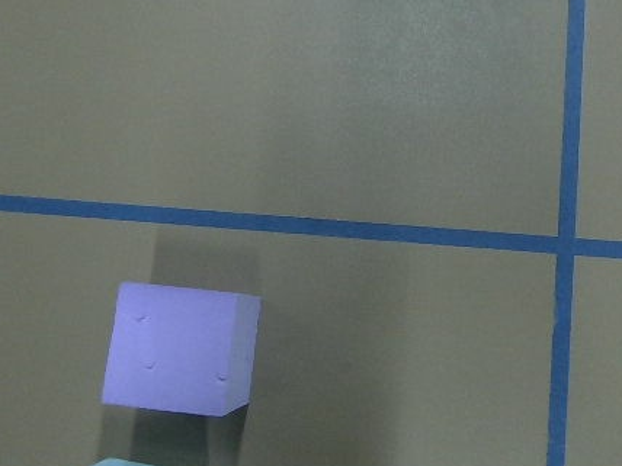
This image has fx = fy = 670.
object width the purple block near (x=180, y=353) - 2.9 inches
